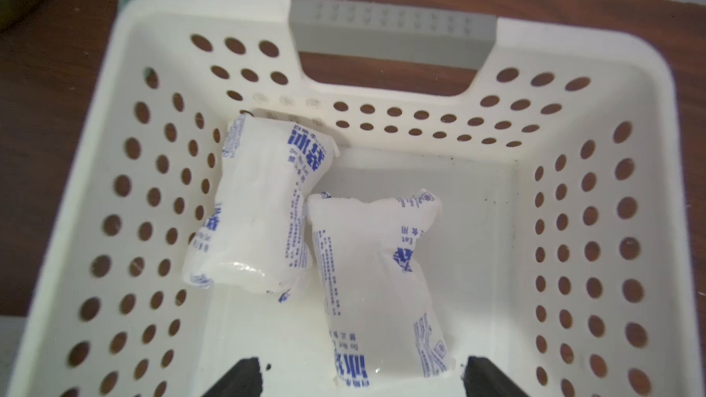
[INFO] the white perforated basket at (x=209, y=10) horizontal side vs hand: Left
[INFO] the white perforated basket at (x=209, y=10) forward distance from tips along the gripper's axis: 7.3 cm
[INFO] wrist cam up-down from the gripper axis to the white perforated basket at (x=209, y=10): 11.4 cm up
